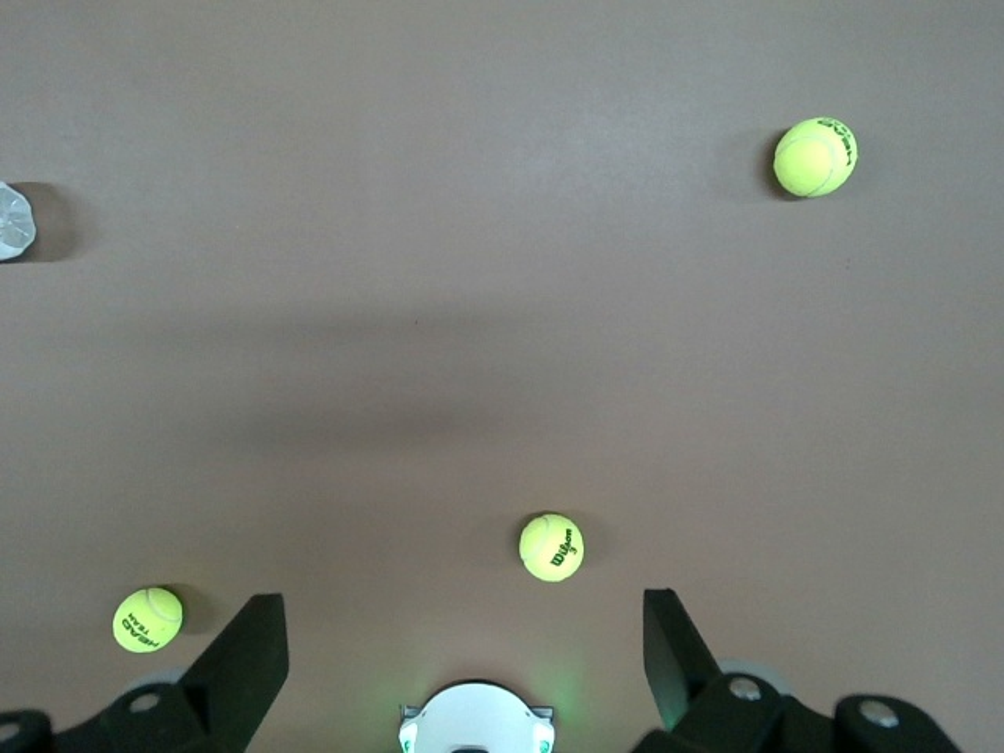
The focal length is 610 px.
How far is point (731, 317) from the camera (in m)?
0.611
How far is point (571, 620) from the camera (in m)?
0.706
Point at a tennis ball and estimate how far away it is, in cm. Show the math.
Location: (818, 152)
Edge pixels: (789, 130), (842, 183)
Span in the image = √((842 − 789)² + (183 − 130)²) = 75 px
True span ≈ 6.5 cm
Distance from the camera = focal length × true span ÷ span in the image = 610 × 6.5 ÷ 75 = 52.9 cm
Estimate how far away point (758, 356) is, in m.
0.620
